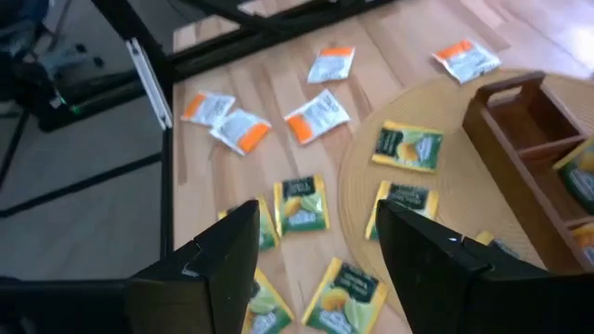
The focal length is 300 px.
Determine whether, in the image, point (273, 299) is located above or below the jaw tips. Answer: below
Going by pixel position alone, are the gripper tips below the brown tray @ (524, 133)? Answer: yes
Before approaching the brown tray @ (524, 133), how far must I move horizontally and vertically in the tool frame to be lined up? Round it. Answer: 26 centimeters to the right, 3 centimeters down
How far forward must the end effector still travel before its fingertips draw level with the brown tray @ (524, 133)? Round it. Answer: 25 centimeters
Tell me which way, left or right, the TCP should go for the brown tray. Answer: right
